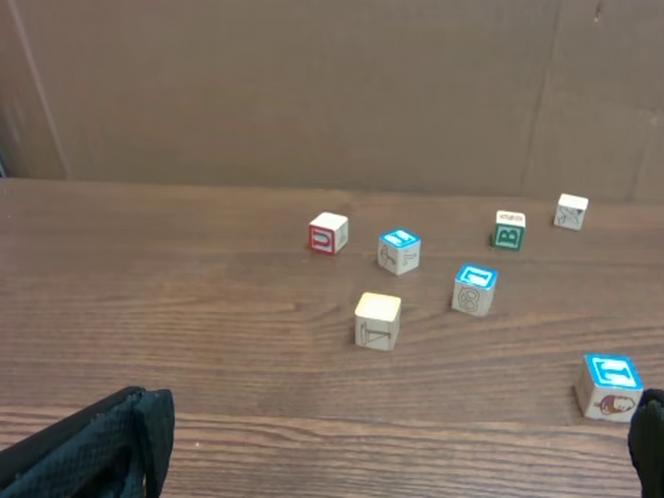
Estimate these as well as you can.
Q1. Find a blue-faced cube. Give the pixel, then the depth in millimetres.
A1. [611, 388], 273 mm

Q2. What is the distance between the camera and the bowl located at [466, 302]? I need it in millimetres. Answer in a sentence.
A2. I'd need a view that shows the bowl, and this one doesn't.

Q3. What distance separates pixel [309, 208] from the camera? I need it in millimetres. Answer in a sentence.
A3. The estimated depth of pixel [309, 208] from the camera is 577 mm.

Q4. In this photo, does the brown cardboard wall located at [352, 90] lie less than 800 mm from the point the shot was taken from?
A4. Yes.

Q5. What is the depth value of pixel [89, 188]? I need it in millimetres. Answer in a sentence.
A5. Judging by eye, pixel [89, 188] is 643 mm from the camera.

